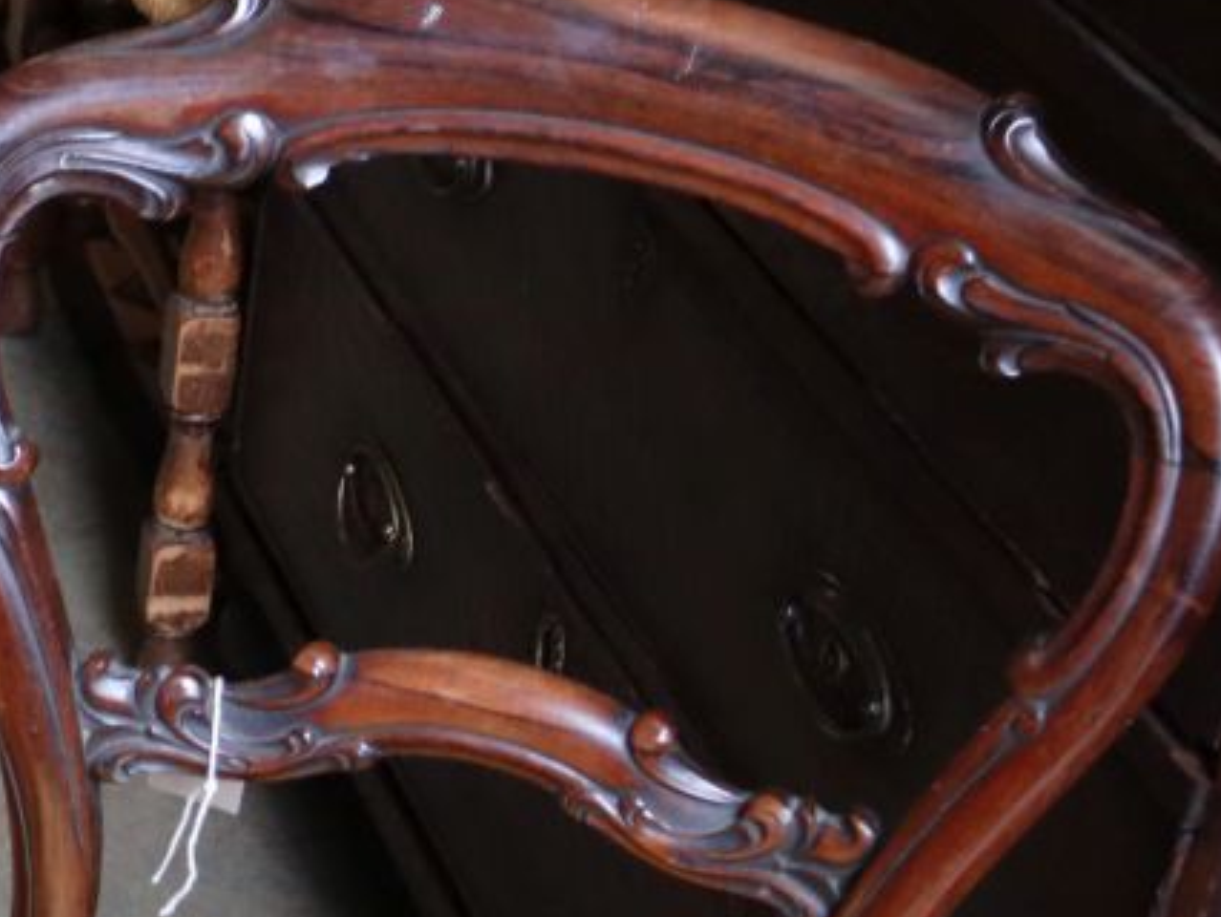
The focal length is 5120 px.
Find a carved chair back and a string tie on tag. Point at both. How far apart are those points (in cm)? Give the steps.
Carved chair back: pixel (503, 712), depth ~ 177.6 cm
String tie on tag: pixel (193, 812), depth ~ 191.5 cm
Offset in the image plane ~ 10.2 cm
Depth offset = 191.5 - 177.6 = 13.9 cm
Total distance = sqrt(offset in the image plane**2 + depth offset**2) = sqrt(10.2**2 + 13.9**2) = 17.2 cm
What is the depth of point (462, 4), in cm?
165.8
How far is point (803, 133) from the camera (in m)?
1.62
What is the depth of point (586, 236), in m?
2.10
